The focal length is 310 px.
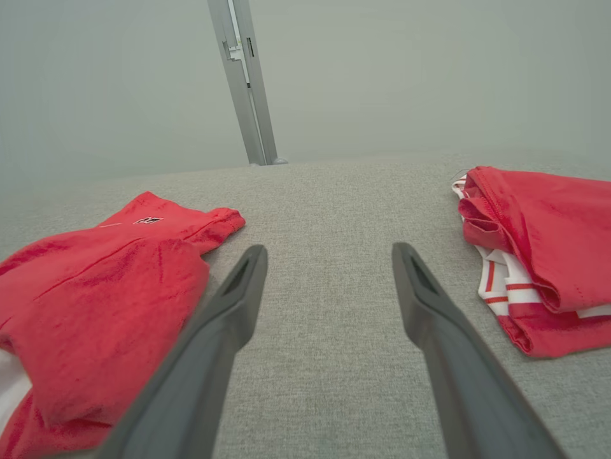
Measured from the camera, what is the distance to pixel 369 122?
0.709 metres

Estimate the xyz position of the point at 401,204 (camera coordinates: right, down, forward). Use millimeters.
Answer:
(97, -25, 311)

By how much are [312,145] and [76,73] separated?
540 millimetres

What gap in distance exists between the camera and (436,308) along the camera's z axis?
0.078 meters

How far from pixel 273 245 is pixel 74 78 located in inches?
28.47

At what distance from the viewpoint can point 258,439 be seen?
162 millimetres

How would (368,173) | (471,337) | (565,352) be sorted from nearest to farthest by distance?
(471,337), (565,352), (368,173)

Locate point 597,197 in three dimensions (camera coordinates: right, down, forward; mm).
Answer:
(238, -26, 241)

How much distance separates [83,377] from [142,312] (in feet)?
0.140

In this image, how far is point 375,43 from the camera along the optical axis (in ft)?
2.024

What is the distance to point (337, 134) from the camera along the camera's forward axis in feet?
2.409

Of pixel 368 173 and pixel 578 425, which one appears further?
pixel 368 173

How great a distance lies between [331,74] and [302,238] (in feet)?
1.669

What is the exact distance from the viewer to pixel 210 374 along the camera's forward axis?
6.7 centimetres

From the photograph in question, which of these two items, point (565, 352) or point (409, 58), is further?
point (409, 58)

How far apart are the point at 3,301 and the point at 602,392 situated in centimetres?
33.0

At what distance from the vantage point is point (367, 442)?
0.154 meters

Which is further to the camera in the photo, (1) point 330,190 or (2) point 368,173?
(2) point 368,173

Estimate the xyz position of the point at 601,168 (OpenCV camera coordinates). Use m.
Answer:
(0.357, -0.073, 0.354)

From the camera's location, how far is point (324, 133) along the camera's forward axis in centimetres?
73.6

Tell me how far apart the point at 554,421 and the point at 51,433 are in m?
0.250

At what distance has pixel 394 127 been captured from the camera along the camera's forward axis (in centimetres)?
71.0

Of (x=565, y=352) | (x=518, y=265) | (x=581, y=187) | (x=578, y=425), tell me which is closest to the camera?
(x=578, y=425)
